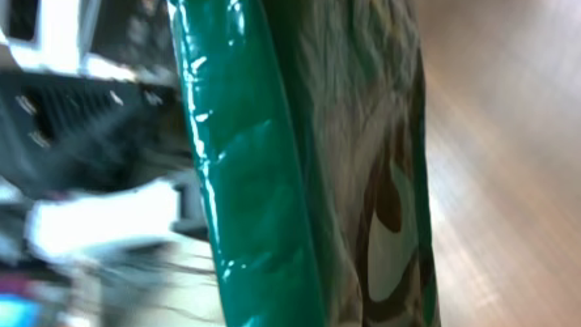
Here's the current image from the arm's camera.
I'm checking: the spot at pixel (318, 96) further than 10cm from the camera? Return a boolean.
False

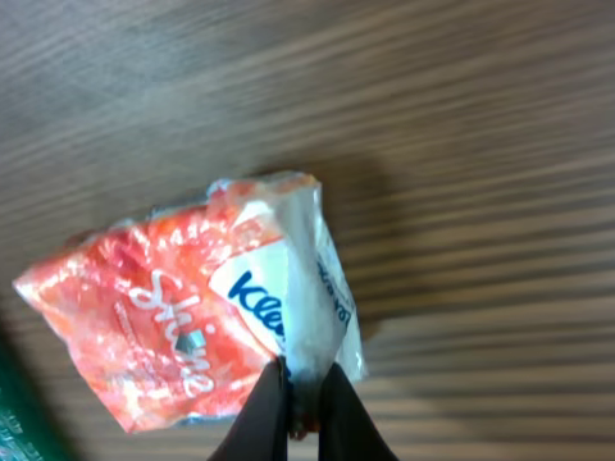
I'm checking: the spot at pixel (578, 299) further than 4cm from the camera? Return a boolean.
True

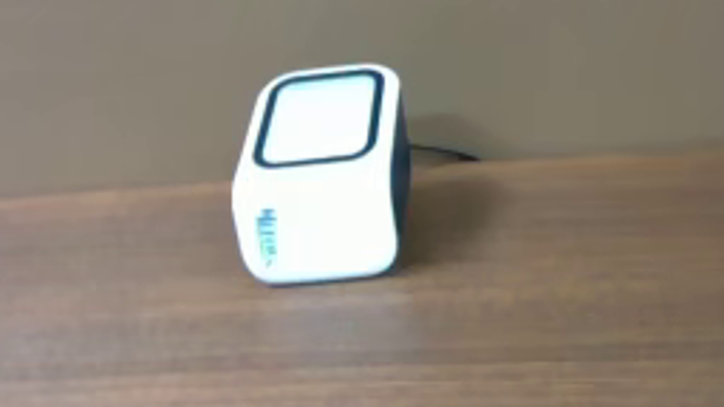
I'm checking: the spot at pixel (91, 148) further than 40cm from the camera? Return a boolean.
True

